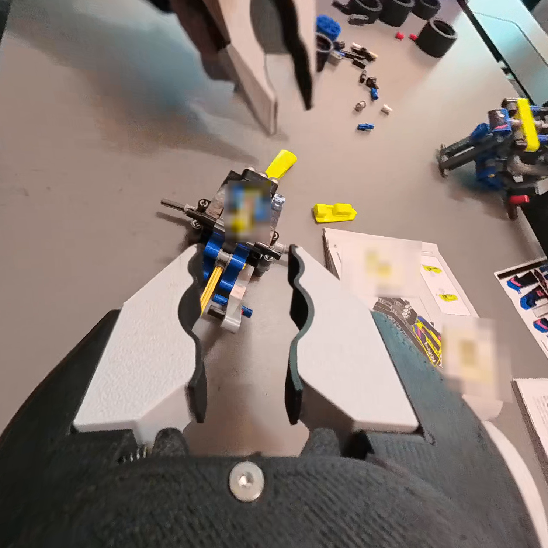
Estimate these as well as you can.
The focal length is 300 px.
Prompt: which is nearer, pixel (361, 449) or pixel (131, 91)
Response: Pixel (361, 449) is closer to the camera.

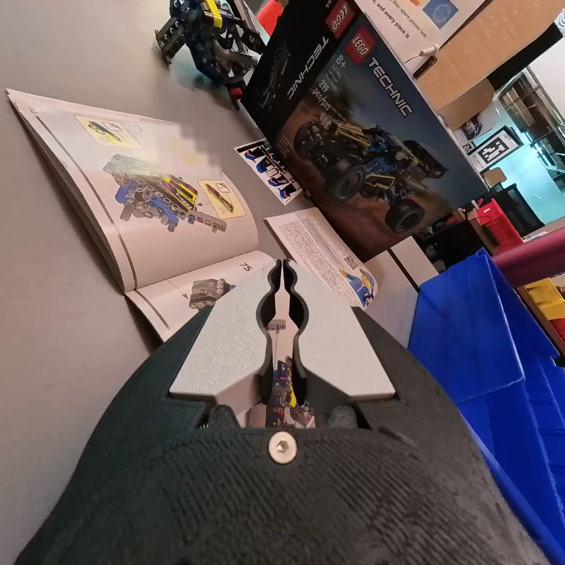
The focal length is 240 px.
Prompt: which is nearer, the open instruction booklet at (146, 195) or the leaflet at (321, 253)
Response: The open instruction booklet is closer to the camera.

